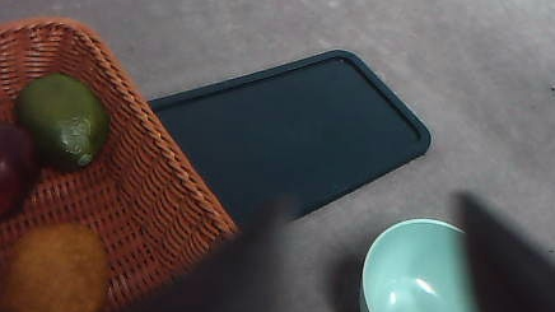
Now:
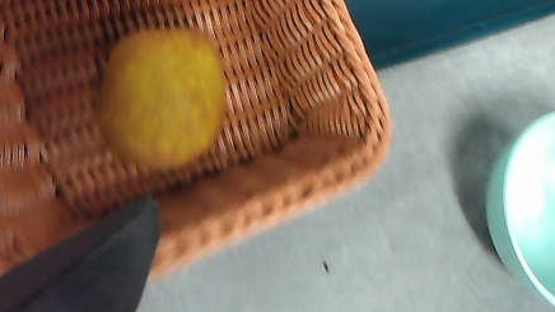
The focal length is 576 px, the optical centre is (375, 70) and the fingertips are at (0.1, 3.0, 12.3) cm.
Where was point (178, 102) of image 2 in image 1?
[65, 274]
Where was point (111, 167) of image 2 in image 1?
out of view
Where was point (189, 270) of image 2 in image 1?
out of view
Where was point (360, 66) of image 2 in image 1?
[219, 218]
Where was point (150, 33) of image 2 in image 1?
[40, 229]
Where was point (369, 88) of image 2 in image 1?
[228, 231]
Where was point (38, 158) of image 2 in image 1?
out of view
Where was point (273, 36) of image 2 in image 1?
[150, 227]
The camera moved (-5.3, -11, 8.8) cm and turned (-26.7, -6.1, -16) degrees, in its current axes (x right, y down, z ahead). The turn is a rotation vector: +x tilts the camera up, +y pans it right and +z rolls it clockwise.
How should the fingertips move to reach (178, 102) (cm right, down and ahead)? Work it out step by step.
In image 1: (65, 274)
Lens distortion: small
Corrected for the turn = (65, 274) rotated by (26.7, 6.1, 16) degrees = (141, -81)
Shift in y = -81 - 102 = -183 px
Pixels from centre = -81 - 70 = -151 px
Depth = (focal length * move down - pixels from centre * move ahead) / shift = (576 * (-11) - (-151) * 8.8) / (-183) = (-6336 - (-1328.8)) / (-183) = -5007.2 / (-183) = 27.4 cm
Right of the camera = (x - centre x) * depth / focal length = (178 - 375) * 27.4 / 576 = -9.4 cm
Down from the camera = (y - centre y) * depth / focal length = (102 - 70) * 27.4 / 576 = 1.5 cm
Offset = (right, down, depth) - fingertips = (-9.4, 1.5, 27.4) - (0.1, 3.0, 12.3) = (-9.5, -1.5, 15.1) cm
Between the fingers? no
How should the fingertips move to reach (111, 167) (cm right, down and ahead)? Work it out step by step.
In image 1: out of view, so can't triangulate
Estimated depth ~ 30.2 cm
Right of the camera ~ -13.7 cm
Down from the camera ~ 5.0 cm
Offset = (right, down, depth) - fingertips = (-13.7, 5.0, 30.2) - (0.1, 3.0, 12.3) = (-13.8, 2.0, 17.9) cm
Between the fingers? no
